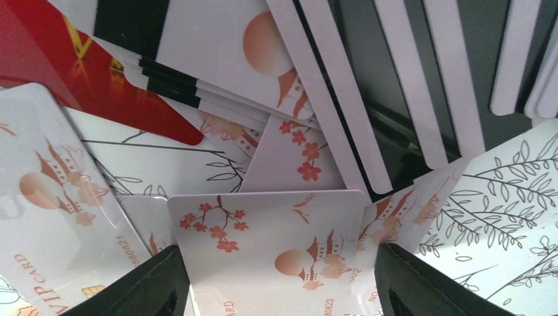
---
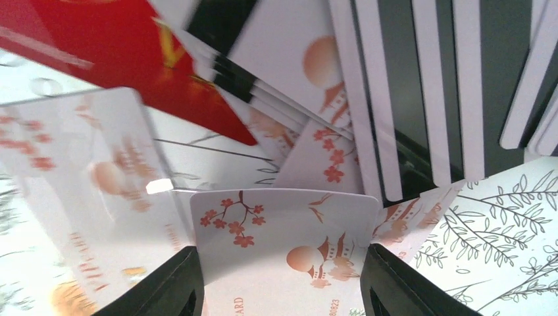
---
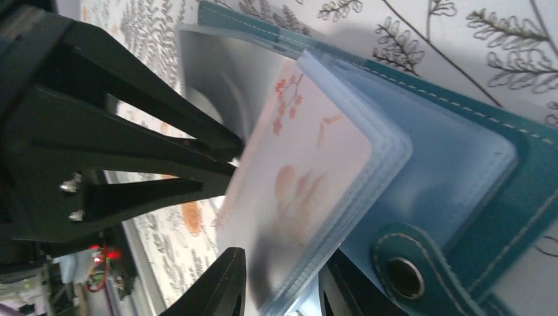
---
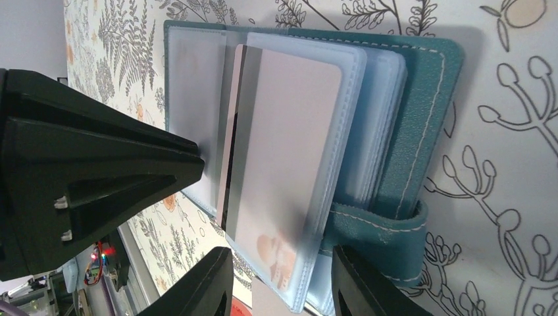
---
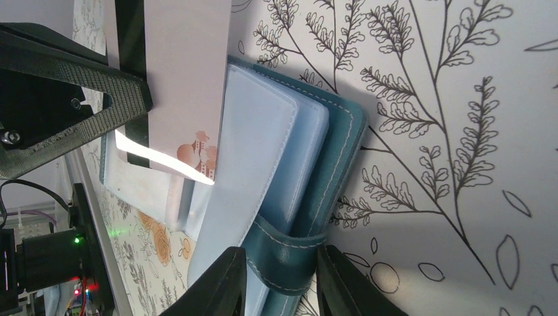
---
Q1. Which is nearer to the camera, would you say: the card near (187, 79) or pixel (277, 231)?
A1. pixel (277, 231)

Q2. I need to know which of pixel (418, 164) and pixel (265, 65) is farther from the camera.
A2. pixel (265, 65)

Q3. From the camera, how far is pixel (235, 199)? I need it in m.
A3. 0.110 metres

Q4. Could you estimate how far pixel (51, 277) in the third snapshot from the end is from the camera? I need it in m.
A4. 2.487 metres

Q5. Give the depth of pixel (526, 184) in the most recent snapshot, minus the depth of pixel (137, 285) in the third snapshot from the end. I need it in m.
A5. -0.255 metres

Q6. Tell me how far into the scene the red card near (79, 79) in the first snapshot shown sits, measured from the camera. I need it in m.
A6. 0.069 metres

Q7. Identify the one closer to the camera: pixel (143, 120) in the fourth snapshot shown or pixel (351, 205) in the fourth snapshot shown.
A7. pixel (351, 205) in the fourth snapshot shown

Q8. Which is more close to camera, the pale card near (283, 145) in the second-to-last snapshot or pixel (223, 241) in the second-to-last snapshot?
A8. the pale card near (283, 145) in the second-to-last snapshot

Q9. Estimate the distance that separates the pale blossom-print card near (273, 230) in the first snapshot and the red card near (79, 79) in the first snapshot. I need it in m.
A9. 0.065 metres

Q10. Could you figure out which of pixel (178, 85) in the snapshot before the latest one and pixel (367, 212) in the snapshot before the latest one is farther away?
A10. pixel (178, 85) in the snapshot before the latest one

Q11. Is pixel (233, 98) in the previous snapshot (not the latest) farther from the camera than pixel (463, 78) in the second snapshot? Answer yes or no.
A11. yes

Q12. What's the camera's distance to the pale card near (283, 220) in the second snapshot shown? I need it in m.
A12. 0.097 metres

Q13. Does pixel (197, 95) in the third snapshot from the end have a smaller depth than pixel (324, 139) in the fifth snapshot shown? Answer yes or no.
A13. no

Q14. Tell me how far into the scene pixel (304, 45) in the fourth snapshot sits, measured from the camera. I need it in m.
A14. 0.086 metres

